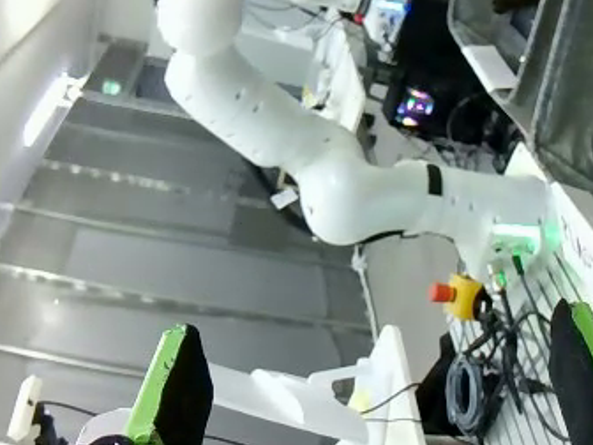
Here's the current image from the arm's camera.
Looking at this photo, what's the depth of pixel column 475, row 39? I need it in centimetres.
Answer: 88.7 centimetres
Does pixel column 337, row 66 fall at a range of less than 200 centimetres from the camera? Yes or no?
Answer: no
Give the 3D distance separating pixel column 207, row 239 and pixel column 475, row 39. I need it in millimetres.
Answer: 3711 millimetres
